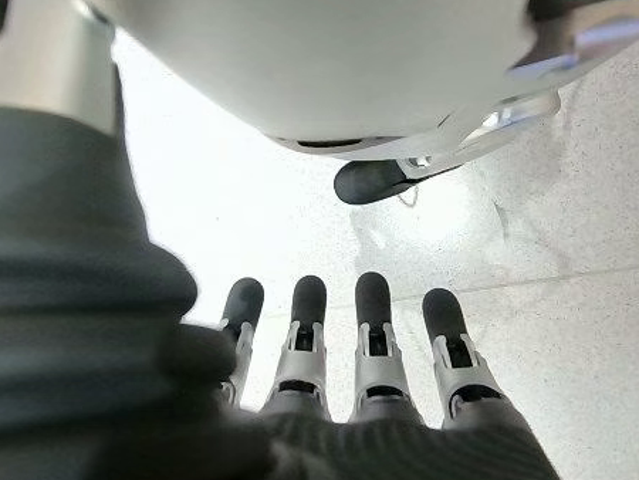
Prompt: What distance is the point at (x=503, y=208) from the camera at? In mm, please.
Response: Roughly 502mm.

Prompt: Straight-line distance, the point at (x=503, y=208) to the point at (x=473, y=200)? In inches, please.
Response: About 1.3in, straight-line.

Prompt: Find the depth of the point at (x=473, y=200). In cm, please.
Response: 50.5cm from the camera.

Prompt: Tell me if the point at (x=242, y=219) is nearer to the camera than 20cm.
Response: no

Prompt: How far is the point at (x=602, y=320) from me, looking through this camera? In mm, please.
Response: I'd say 505mm.

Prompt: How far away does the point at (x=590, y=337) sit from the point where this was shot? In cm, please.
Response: Maybe 51.0cm.

